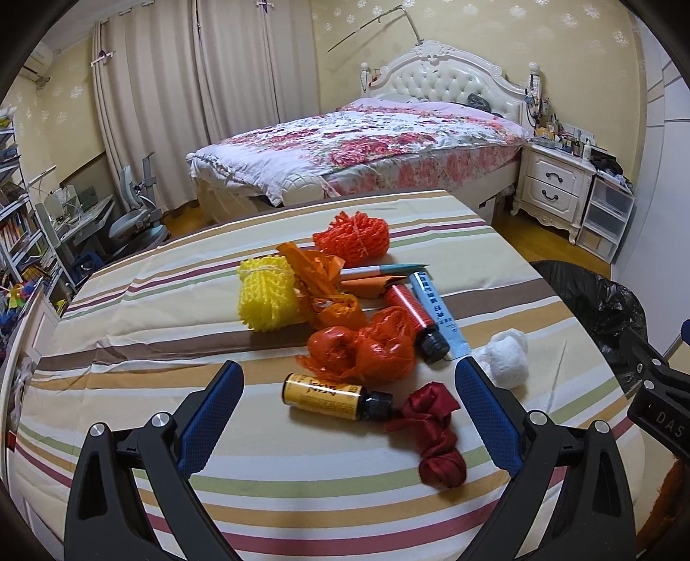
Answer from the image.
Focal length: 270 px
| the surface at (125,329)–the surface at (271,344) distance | 204 millimetres. |
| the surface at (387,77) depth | 2033 millimetres. |
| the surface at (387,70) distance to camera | 1972 millimetres. |
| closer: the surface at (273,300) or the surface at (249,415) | The surface at (249,415). |
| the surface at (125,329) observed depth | 233 millimetres. |
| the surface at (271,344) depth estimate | 215 millimetres. |
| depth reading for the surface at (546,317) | 203 millimetres. |
